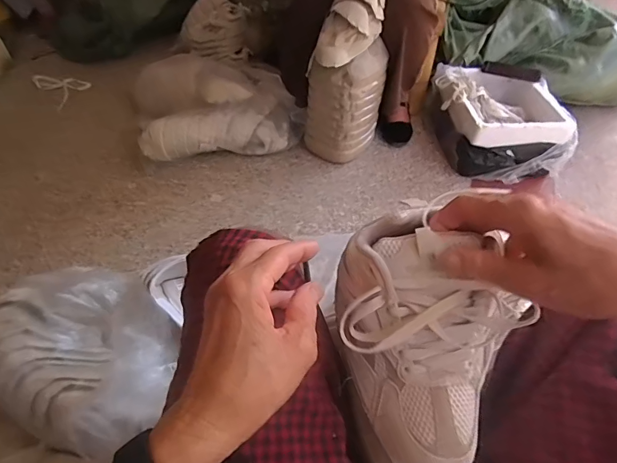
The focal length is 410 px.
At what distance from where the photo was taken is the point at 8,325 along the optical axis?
0.632 metres

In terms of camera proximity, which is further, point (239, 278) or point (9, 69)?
point (9, 69)

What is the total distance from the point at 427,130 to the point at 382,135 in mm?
151

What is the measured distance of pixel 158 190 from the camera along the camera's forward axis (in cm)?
111.2

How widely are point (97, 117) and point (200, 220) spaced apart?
0.641m

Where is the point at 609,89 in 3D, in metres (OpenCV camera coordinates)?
(0.934, -0.444, 1.353)

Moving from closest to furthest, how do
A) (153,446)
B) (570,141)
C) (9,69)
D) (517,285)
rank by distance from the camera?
(153,446)
(517,285)
(570,141)
(9,69)

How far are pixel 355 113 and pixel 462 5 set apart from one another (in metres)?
0.757

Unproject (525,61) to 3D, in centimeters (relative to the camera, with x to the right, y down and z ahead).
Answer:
(67.2, -53.0, 133.2)

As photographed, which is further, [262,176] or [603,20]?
[603,20]

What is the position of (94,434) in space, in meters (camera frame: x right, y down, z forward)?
(-0.269, 0.255, 0.493)

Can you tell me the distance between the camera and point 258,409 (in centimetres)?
22.9

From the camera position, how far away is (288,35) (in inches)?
43.59

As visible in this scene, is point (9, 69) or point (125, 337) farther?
point (9, 69)

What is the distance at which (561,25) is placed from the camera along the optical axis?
4.379 feet

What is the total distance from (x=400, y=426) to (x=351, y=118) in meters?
0.894

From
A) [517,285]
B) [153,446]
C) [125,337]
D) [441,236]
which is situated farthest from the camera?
[125,337]

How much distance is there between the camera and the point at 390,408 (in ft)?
1.072

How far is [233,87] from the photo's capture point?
1189mm

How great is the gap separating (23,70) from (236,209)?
3.836 ft

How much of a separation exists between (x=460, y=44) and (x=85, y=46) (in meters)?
1.415

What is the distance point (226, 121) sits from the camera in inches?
44.65

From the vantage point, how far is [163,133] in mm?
1103
